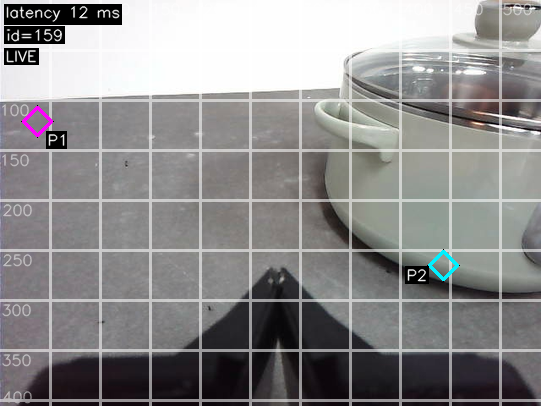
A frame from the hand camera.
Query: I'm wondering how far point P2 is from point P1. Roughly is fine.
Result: 58 centimetres.
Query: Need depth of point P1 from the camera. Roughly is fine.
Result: 57 centimetres.
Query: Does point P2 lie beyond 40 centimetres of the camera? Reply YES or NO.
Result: NO.
